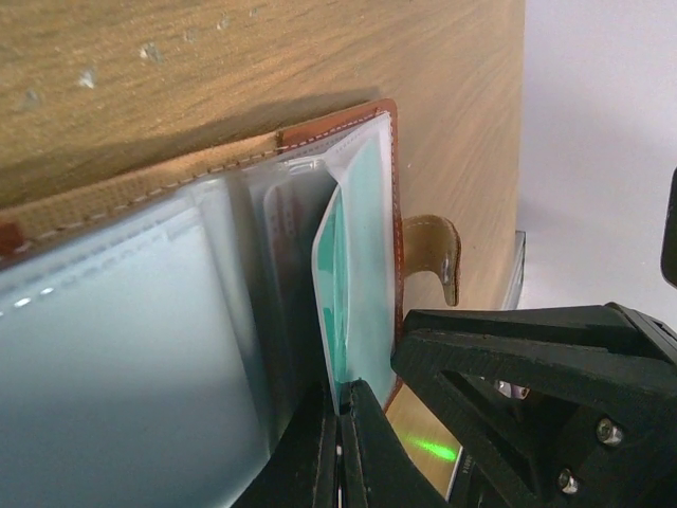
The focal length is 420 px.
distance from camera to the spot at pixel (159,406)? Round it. It's about 6 cm away.
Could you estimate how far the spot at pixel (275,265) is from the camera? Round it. It's roughly 8 cm from the lens.
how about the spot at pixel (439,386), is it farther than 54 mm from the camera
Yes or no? yes
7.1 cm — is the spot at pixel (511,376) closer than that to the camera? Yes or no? no
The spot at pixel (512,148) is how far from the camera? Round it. 36 cm or so.
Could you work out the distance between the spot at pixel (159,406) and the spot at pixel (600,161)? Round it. 48 cm or so.
